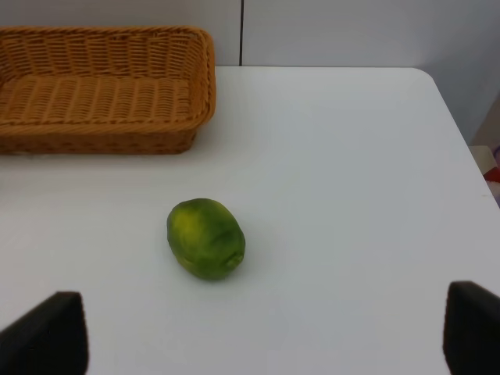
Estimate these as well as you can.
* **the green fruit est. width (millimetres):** 61
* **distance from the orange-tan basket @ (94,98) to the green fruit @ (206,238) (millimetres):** 299
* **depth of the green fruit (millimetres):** 392
